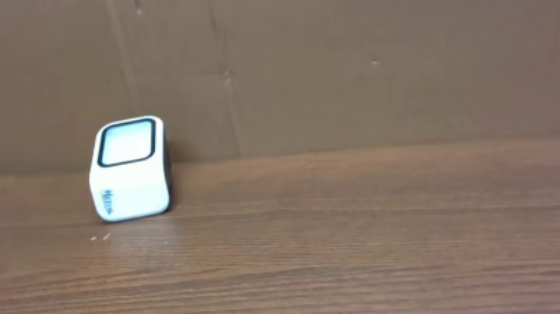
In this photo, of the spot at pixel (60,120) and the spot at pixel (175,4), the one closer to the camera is the spot at pixel (175,4).
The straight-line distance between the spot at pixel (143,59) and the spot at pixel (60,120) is 18.3 cm.
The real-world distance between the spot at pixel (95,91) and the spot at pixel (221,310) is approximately 42.1 cm.
